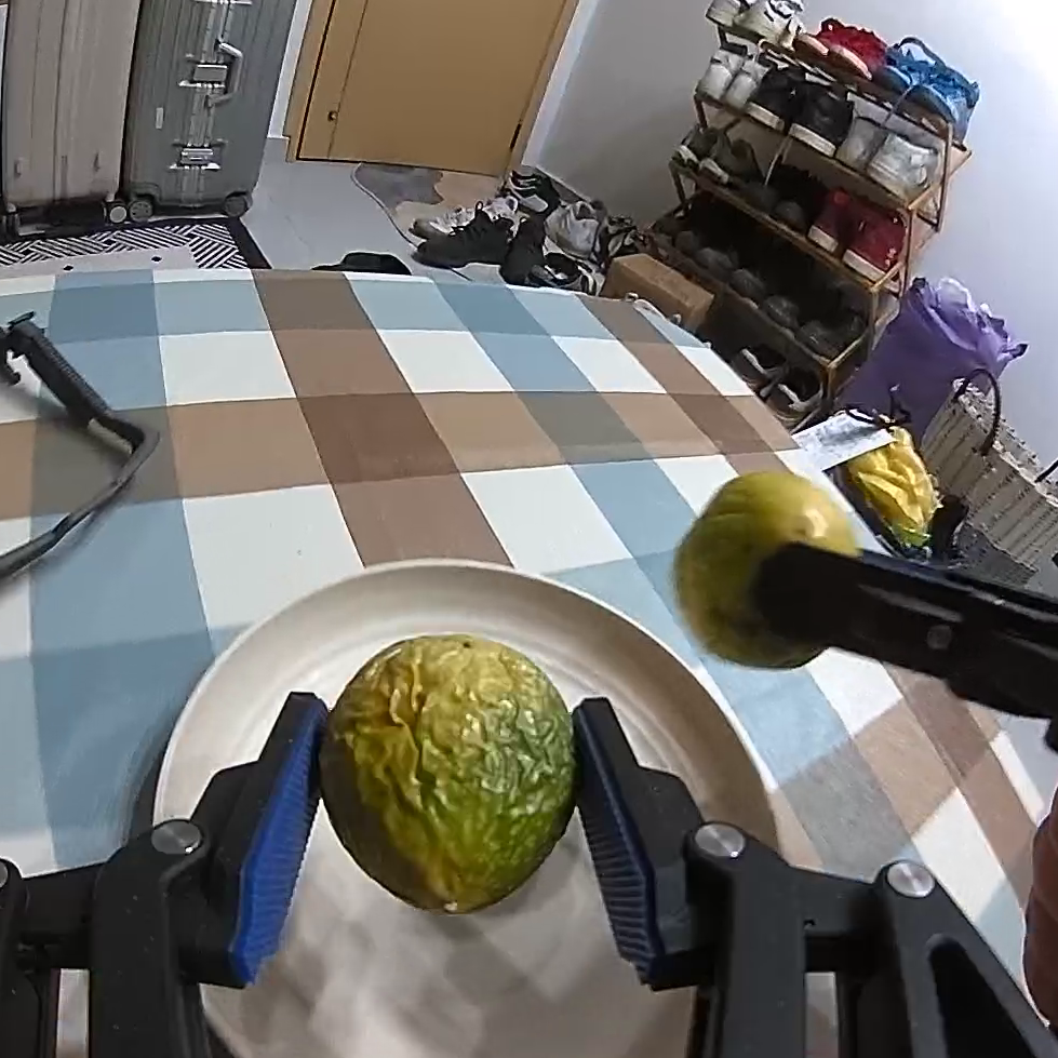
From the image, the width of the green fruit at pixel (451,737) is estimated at 4.2 centimeters.
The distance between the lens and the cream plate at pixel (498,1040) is 17.7 centimeters.
